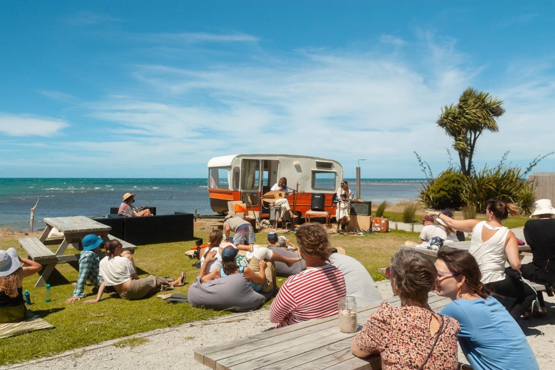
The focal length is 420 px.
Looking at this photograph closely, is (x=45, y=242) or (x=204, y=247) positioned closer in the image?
(x=204, y=247)

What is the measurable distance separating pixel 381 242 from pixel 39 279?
701 centimetres

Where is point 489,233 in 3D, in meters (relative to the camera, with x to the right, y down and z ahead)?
(1.97, 0.45, 3.89)

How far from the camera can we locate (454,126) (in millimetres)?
20375

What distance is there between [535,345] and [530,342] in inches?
3.7

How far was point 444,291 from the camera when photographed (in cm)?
233

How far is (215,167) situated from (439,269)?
12510mm

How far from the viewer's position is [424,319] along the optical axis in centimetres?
183

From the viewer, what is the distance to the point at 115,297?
17.4 ft

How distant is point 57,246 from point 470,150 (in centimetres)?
1802

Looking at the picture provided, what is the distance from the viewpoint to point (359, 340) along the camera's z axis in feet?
6.59

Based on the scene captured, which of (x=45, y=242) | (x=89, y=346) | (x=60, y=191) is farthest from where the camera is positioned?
(x=60, y=191)

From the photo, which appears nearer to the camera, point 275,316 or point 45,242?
point 275,316

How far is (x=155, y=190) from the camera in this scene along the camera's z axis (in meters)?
60.7

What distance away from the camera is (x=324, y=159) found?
14.0 metres

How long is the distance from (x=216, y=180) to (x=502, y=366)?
12.9 meters

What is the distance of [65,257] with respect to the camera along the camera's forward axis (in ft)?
19.3

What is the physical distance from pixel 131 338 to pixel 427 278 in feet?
9.60

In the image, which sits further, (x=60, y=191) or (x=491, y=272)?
(x=60, y=191)

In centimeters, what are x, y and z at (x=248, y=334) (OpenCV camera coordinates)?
(-27, 143, 400)

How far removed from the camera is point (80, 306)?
191 inches

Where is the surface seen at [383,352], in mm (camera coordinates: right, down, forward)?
(479, 752, 1884)

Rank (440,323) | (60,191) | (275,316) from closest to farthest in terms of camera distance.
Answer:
1. (440,323)
2. (275,316)
3. (60,191)
